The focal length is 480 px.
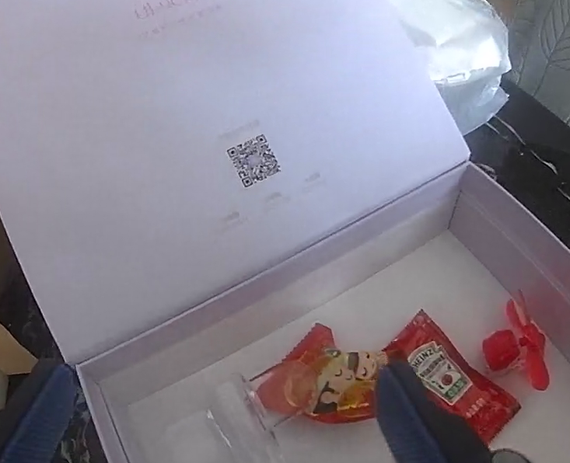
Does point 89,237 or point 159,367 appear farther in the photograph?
point 159,367

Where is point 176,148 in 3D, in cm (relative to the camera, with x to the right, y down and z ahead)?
(-4.7, -3.6, 20.2)

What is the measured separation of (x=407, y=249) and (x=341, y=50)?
0.116 meters

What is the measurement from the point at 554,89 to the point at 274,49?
0.371m

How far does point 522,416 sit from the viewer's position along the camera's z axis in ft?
0.685

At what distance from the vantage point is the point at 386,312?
251 millimetres

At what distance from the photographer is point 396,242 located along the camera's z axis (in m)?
0.256

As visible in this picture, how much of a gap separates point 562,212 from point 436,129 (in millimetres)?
131

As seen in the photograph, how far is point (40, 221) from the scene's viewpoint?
7.25 inches

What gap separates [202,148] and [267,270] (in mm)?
61

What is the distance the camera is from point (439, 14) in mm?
258

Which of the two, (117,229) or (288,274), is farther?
(288,274)

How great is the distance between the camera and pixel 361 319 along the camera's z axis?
0.249 meters

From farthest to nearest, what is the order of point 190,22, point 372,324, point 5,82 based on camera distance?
point 372,324 → point 190,22 → point 5,82

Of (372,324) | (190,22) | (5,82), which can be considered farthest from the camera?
(372,324)

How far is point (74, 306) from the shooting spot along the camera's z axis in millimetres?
185

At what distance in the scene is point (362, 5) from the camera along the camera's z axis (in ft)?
0.770

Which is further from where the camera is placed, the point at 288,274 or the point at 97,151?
the point at 288,274

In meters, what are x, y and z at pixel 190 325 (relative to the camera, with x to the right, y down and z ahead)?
(-0.041, 0.041, 0.204)

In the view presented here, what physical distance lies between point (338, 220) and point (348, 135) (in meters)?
0.041

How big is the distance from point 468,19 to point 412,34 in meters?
0.049

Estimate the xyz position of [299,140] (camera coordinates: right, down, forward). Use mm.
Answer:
(7, -42, 216)

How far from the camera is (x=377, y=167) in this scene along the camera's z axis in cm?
22.5
